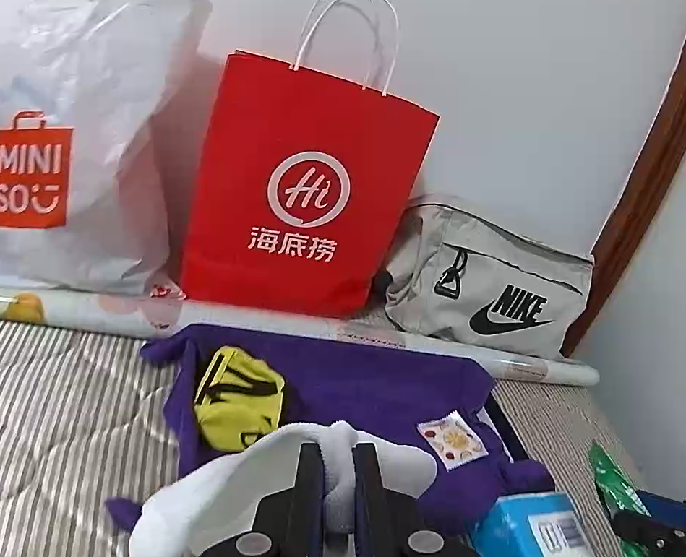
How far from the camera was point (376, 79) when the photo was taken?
524mm

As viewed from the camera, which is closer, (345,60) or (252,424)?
(252,424)

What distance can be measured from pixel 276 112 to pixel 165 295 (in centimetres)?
22.7

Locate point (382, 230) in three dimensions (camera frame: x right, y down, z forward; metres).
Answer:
(0.044, -0.055, 0.504)

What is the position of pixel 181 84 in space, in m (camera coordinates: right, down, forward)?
(-0.150, -0.189, 0.375)

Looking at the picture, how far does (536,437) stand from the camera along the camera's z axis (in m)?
0.492

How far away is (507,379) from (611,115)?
1.614 ft

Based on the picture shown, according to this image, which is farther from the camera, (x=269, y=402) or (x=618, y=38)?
(x=618, y=38)

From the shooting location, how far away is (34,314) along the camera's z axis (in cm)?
35.0

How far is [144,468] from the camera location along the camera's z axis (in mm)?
291

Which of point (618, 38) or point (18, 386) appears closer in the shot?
point (18, 386)

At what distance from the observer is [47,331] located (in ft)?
1.197

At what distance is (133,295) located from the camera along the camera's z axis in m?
0.413

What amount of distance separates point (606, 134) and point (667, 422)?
20.01 inches

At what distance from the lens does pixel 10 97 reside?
0.282 metres

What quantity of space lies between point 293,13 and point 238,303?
1.159ft

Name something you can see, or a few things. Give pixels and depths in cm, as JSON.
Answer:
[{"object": "white sock", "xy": [226, 492], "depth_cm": 11.2}]

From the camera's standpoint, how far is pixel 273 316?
17.83 inches
